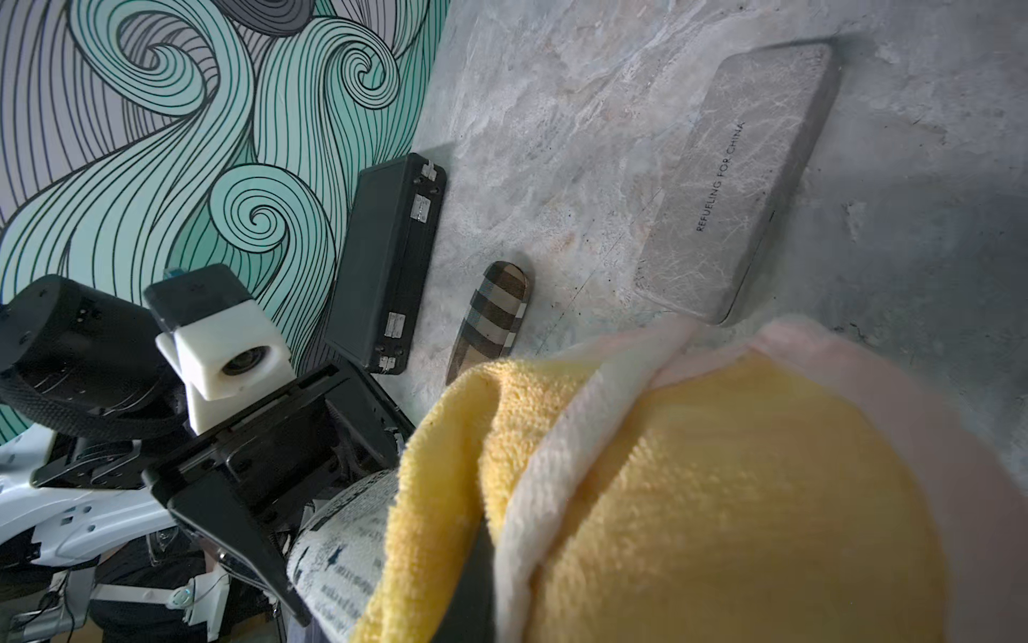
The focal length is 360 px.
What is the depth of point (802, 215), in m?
0.230
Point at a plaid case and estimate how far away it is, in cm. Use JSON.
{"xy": [493, 317], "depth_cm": 37.1}
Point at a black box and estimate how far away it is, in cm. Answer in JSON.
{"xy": [386, 261], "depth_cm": 51.3}
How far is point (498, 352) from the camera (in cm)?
37.9
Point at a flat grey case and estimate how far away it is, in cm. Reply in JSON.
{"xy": [740, 178], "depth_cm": 22.8}
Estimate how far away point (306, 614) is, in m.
0.152
